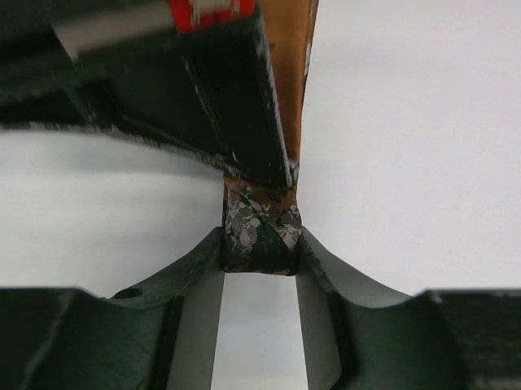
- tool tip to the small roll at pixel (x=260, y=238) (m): 0.011
